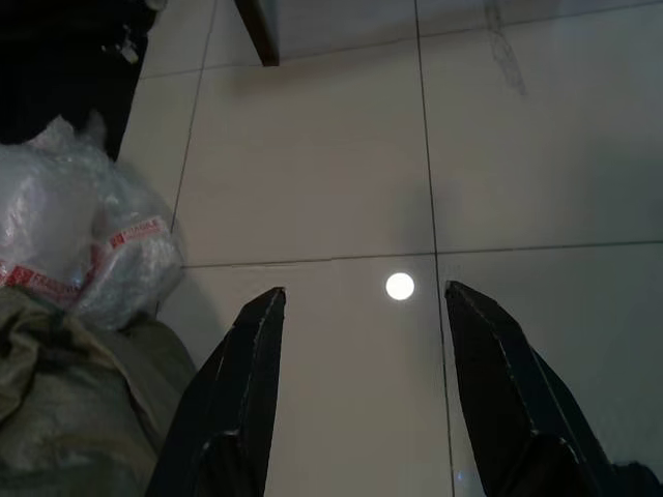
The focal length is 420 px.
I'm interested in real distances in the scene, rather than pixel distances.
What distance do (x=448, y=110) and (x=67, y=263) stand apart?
0.795m

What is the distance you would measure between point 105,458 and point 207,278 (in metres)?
0.433

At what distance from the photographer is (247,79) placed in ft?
3.404

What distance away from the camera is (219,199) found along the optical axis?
92.9cm

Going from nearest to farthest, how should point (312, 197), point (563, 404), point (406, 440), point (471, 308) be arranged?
1. point (563, 404)
2. point (471, 308)
3. point (406, 440)
4. point (312, 197)

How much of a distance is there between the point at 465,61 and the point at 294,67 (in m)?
0.396

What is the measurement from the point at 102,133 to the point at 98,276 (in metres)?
0.444

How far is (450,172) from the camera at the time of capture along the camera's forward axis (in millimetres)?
841

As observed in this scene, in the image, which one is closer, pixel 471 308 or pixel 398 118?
pixel 471 308

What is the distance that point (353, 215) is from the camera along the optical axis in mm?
847

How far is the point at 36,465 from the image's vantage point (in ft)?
1.436

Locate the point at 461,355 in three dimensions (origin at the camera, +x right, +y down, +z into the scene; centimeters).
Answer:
(3.2, 2.7, 10.7)

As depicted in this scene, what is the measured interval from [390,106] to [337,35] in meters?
0.262

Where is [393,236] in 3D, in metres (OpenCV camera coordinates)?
(0.111, -0.026, 0.815)

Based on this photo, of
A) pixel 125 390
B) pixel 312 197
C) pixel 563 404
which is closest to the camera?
pixel 563 404

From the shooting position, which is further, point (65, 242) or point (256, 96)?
point (256, 96)

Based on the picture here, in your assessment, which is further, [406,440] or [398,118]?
[398,118]

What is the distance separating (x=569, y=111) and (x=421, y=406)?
0.650m

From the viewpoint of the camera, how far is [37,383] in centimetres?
48.2

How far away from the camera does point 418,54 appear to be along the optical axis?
0.954 metres

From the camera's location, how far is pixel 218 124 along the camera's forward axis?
1004mm

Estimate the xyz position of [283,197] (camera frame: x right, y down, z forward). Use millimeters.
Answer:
(-109, -112, 894)

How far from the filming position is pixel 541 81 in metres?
0.875
